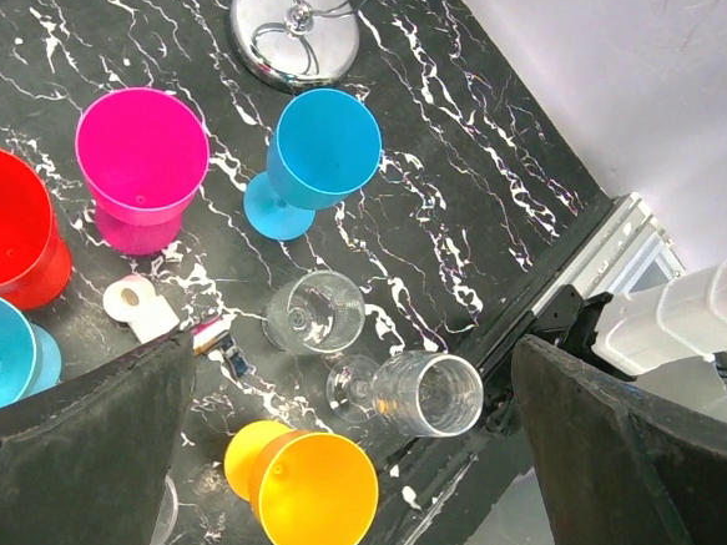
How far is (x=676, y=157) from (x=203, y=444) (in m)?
0.641

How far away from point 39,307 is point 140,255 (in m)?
0.093

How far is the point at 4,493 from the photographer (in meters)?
0.070

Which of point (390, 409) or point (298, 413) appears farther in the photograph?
point (298, 413)

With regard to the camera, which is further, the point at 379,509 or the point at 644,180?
the point at 644,180

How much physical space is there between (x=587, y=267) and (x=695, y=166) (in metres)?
0.175

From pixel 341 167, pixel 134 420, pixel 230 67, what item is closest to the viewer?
pixel 134 420

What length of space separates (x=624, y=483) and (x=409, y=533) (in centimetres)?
51.6

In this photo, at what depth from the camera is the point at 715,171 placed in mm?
652

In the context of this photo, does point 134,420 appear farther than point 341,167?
No

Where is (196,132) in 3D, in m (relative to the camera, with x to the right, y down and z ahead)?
(-0.115, -0.096, 0.372)

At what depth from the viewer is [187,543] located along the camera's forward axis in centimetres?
46.8

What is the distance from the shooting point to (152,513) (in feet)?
0.397

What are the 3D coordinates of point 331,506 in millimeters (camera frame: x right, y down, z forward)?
(-24, 172, 393)

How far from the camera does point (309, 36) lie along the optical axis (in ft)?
1.911

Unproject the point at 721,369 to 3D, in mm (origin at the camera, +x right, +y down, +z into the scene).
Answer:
(524, 142, 783)

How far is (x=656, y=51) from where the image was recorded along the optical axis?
598mm

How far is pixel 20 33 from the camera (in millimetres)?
485

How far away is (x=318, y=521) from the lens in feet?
1.274

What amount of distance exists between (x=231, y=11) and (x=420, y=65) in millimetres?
230

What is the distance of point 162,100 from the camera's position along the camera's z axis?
363 mm

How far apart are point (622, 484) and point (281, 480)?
397mm

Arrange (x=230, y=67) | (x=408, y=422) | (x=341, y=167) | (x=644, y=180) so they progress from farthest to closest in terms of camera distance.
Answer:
1. (x=644, y=180)
2. (x=230, y=67)
3. (x=341, y=167)
4. (x=408, y=422)
